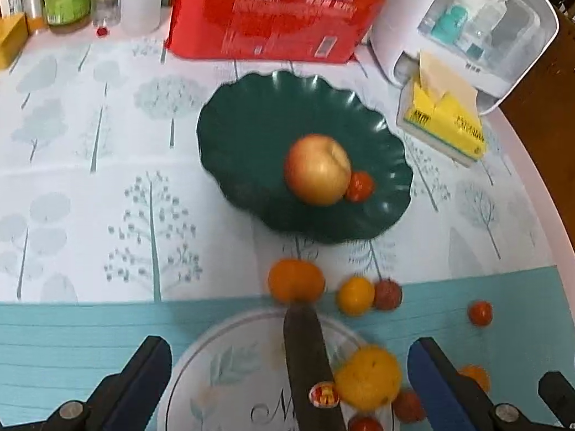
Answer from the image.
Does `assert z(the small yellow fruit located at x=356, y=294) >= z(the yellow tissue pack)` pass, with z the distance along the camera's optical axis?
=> No
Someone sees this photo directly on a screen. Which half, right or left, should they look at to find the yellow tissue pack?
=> Right
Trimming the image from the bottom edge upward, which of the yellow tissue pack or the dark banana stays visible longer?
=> The yellow tissue pack
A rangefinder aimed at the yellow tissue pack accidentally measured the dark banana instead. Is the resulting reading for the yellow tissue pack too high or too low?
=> Too low
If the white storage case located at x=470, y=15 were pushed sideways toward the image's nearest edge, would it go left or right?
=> Right
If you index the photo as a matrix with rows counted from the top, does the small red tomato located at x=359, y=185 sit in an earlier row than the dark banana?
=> Yes
